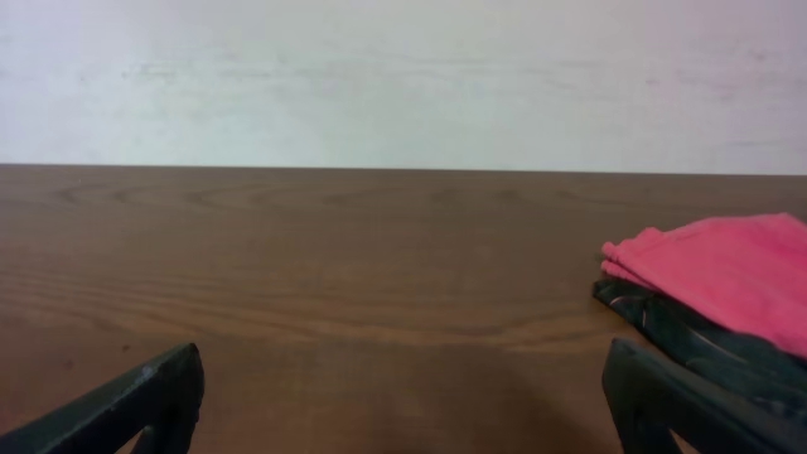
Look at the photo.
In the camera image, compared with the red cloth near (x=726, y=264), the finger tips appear lower.
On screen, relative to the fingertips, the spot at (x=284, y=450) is lower.
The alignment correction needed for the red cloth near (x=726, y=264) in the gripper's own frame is 0.299 m right and 0.116 m down.
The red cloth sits 0.372 m from the camera.
